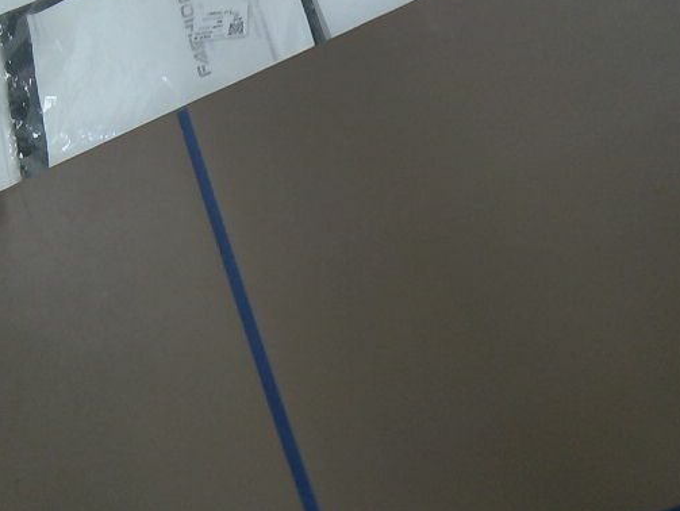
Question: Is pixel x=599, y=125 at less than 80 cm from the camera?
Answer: Yes.

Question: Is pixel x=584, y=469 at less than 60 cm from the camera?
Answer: Yes.

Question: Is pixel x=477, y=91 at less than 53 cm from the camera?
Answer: Yes.

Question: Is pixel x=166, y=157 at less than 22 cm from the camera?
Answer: No.

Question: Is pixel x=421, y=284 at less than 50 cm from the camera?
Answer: Yes.

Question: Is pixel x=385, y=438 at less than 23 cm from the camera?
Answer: No.

